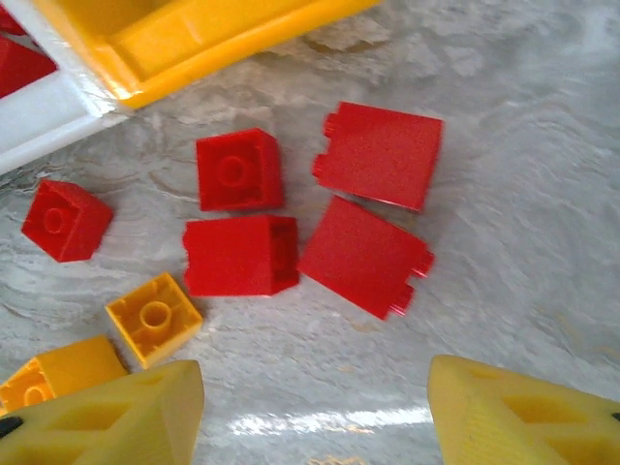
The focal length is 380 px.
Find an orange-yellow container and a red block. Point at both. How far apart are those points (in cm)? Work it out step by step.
Orange-yellow container: pixel (147, 47), depth ≈ 14.9 cm
Red block: pixel (362, 257), depth ≈ 13.5 cm
Gap across the image ≈ 11.7 cm
Depth gap = 14.9 - 13.5 = 1.4 cm
Distance = √(gap across the image² + depth gap²) = √(11.7² + 1.4²) = 11.8 cm
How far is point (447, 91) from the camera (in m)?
0.156
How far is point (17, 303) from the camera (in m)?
0.230
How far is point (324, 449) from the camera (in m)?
0.173
